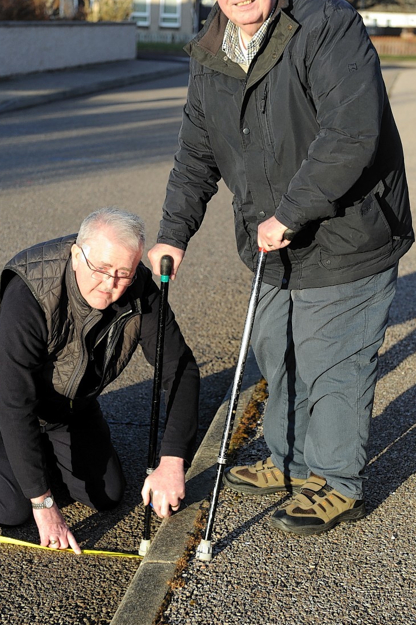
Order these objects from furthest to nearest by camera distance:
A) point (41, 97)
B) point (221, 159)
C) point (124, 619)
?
point (41, 97) → point (221, 159) → point (124, 619)

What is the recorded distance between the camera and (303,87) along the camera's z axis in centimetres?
298

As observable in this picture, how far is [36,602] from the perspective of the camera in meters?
3.10

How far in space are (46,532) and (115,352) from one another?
726mm

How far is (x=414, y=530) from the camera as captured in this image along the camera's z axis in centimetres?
344

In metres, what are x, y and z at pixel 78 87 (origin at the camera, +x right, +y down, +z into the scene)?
(-3.03, -5.27, 20.85)

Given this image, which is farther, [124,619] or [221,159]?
[221,159]

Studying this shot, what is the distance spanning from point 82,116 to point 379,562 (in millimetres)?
14016

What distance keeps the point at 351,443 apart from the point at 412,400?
136cm

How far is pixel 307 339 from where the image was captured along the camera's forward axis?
334cm

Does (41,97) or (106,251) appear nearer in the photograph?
(106,251)

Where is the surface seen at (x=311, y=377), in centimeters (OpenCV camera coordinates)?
(39, 25, 339)

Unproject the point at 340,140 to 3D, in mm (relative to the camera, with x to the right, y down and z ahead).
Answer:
(423, -549, 2855)

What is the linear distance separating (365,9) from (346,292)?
2549 inches

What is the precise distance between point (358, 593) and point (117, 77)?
896 inches

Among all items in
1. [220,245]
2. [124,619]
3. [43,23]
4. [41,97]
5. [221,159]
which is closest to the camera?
[124,619]

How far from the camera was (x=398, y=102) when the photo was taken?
21.9 meters

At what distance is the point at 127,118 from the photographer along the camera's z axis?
16.2m

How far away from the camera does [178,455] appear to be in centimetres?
341

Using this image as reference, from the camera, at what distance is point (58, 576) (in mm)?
3267

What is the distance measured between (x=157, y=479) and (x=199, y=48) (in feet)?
5.12

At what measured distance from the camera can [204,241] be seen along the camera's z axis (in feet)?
26.7
